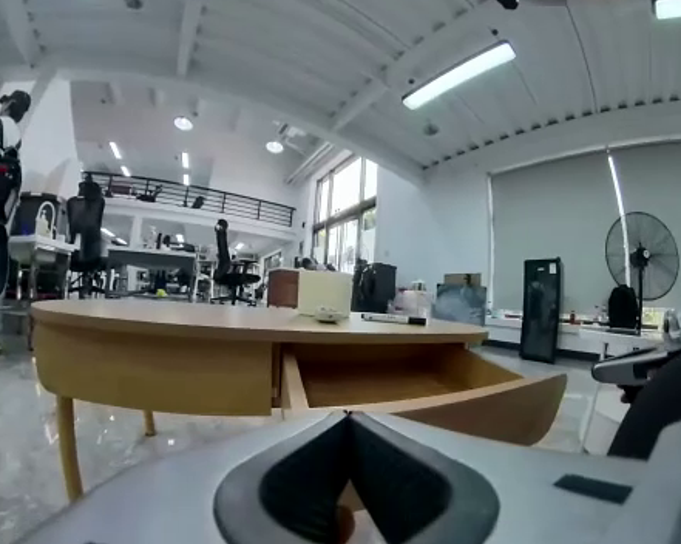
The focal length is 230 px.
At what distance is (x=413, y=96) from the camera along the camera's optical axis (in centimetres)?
206.9

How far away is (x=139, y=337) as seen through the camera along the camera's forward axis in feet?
0.812

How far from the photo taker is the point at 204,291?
4.327 m

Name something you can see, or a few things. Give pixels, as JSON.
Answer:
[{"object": "open drawer", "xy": [430, 391]}]

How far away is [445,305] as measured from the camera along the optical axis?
288.4 cm

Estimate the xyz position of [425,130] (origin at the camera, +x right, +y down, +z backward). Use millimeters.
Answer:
(1006, -1735, -2554)

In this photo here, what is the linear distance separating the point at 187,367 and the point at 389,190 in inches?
202.54

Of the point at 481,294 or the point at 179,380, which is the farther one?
the point at 481,294

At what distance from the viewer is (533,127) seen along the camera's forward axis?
94.42 inches

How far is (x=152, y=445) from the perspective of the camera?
25.72 inches

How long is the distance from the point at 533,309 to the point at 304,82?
11.674ft

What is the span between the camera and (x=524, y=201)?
279.1cm

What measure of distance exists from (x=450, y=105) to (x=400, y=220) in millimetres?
2332

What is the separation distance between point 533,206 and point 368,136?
257.5 cm

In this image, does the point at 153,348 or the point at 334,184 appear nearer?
the point at 153,348

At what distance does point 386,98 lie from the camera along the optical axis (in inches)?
99.62

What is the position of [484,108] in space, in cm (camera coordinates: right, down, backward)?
(175.6, -209.1, -237.2)

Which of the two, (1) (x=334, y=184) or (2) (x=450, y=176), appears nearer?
(2) (x=450, y=176)
